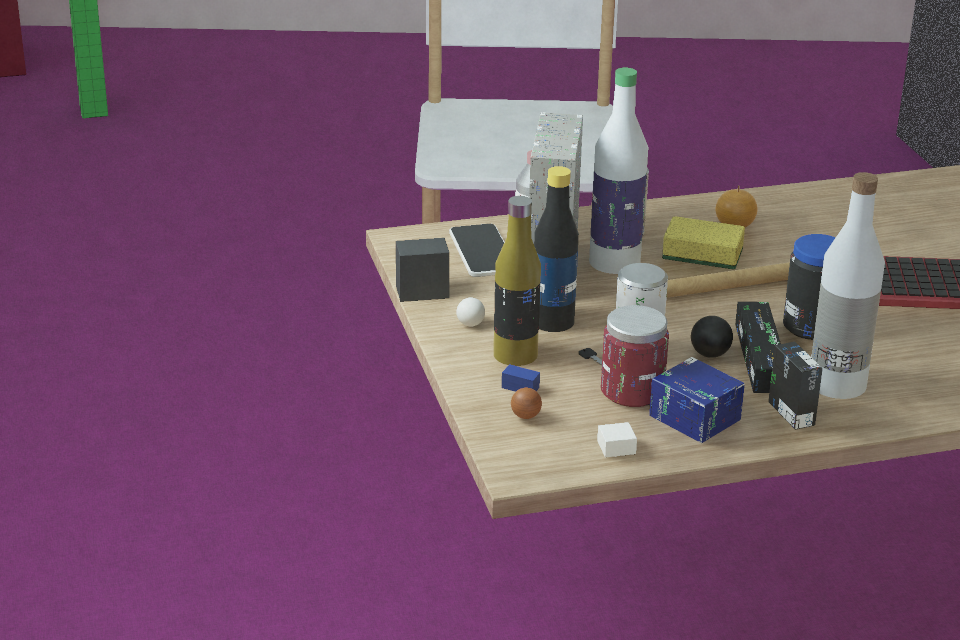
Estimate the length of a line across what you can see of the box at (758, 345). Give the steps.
Real size: about 5.2 cm
Edge pixels: (742, 350), (779, 340)
Size in pixels = sqrt((779 - 742)^2 + (350 - 340)^2) = 38 px
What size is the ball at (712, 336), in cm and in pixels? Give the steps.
Real size: about 5.6 cm
Edge pixels: (712, 315), (712, 357)
Size in pixels = 357 - 315 = 42 px
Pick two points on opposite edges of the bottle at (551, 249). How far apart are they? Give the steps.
Real size: about 5.7 cm
Edge pixels: (535, 249), (577, 249)
Size in pixels = 577 - 535 = 42 px
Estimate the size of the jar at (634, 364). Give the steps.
Real size: about 13.0 cm
Edge pixels: (632, 406), (638, 305)
Size in pixels = sqrt((638 - 632)^2 + (406 - 305)^2) = 101 px
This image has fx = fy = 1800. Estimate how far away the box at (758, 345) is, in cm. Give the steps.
Distance = focal length * real size / size in pixels = 1800 * 5.2 / 38 = 246.3 cm
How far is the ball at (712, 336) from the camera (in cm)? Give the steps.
Distance = focal length * real size / size in pixels = 1800 * 5.6 / 42 = 240.0 cm
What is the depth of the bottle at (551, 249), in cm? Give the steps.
Distance = focal length * real size / size in pixels = 1800 * 5.7 / 42 = 244.3 cm
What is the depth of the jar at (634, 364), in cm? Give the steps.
Distance = focal length * real size / size in pixels = 1800 * 13.0 / 101 = 231.7 cm
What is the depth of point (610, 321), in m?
2.289
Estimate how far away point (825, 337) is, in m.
2.314
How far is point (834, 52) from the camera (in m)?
5.593
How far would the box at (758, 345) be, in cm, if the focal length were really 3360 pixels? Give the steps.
Distance = focal length * real size / size in pixels = 3360 * 5.2 / 38 = 459.8 cm
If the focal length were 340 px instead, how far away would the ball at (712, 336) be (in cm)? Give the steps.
Distance = focal length * real size / size in pixels = 340 * 5.6 / 42 = 45.3 cm
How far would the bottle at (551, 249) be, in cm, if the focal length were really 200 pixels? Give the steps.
Distance = focal length * real size / size in pixels = 200 * 5.7 / 42 = 27.1 cm
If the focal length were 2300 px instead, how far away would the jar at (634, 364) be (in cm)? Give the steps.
Distance = focal length * real size / size in pixels = 2300 * 13.0 / 101 = 296.0 cm
